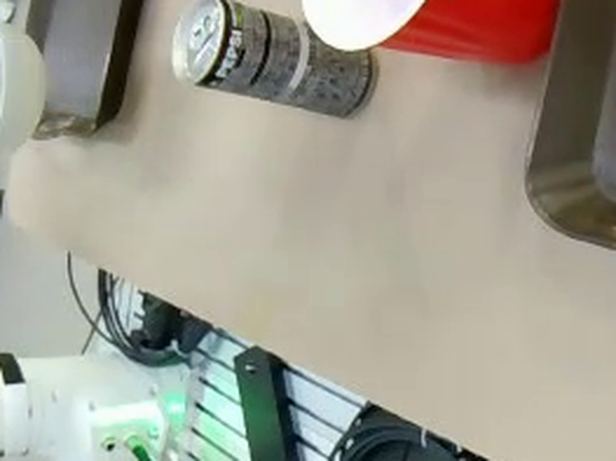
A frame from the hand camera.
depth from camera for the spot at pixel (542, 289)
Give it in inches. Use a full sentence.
The camera is separated from the spot at pixel (542, 289) by 16.1 in.
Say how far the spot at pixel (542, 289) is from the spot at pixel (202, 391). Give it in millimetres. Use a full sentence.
Measured in 3D, the distance from the spot at pixel (542, 289) to the spot at pixel (202, 391) is 588 mm.
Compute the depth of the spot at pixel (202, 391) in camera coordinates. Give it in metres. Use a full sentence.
The camera is separated from the spot at pixel (202, 391) by 0.927 m.
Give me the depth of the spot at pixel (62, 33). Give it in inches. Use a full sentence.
From the viewpoint of this photo, the spot at pixel (62, 33) is 36.5 in away.
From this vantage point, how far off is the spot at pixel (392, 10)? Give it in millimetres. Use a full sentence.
Looking through the camera, the spot at pixel (392, 10) is about 364 mm away.
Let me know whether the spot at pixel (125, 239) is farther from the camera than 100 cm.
Nope.
